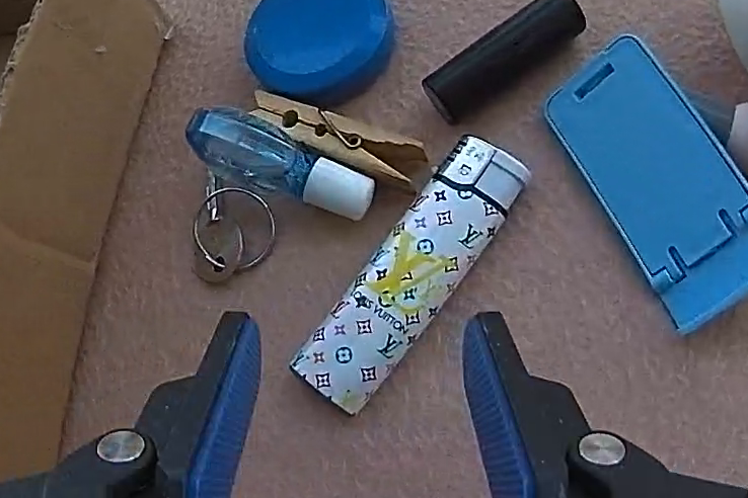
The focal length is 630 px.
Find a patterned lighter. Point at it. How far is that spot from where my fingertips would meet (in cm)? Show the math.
Where the fingertips would meet: at (364, 340), depth ≈ 12.9 cm
Patterned lighter: at (408, 275), depth ≈ 16.1 cm
Ahead = object depth − fingertip depth = 16.1 − 12.9 = 3.2 cm
Right of the fingertips ≈ 1.2 cm
Down from the fingertips ≈ -0.9 cm
Total distance = √(ahead² + right² + down²) = √(3.2² + 1.2² + (-0.9)²) = 3.5 cm
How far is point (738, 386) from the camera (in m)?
0.134
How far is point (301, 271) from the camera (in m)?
0.180
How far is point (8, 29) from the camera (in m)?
0.254
